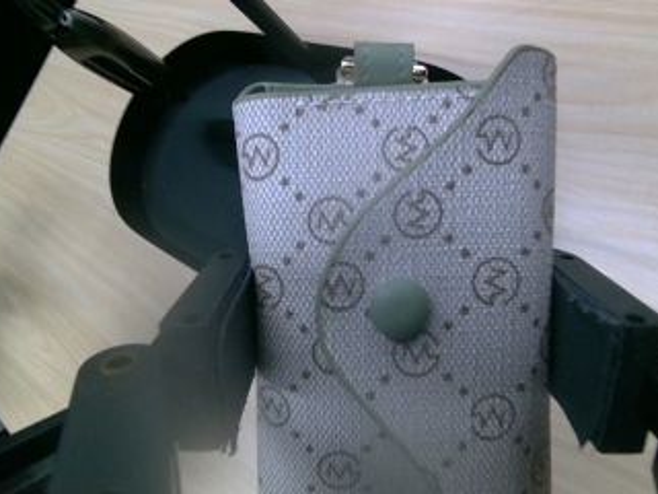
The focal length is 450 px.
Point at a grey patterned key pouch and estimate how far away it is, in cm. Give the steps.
Position in the image: (397, 171)
Endpoints: (253, 269), (550, 269)
Size in pixels = 550 - 253 = 297 px
Actual size ≈ 5.3 cm
Depth = focal length × actual size / size in pixels = 450 × 5.3 / 297 = 8.0 cm
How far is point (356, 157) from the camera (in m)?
0.076
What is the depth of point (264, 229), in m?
0.080
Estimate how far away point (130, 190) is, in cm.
33.3
